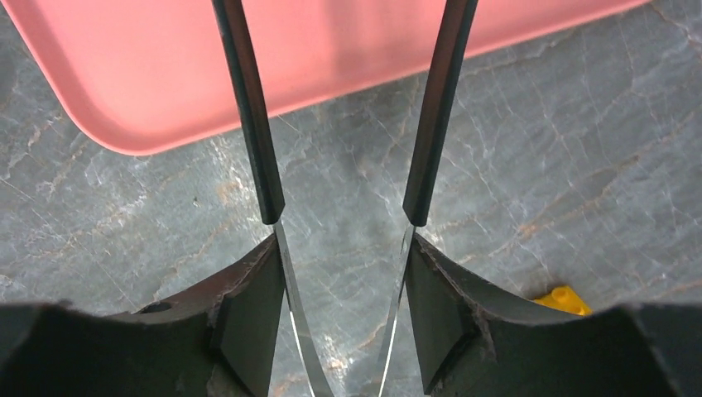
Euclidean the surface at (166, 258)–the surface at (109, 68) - 115 mm
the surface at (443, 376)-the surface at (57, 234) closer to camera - The surface at (443, 376)
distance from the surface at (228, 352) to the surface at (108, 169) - 181 mm
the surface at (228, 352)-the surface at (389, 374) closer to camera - The surface at (228, 352)
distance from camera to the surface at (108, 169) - 207 mm
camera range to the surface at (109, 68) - 182 mm
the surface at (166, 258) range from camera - 228 mm
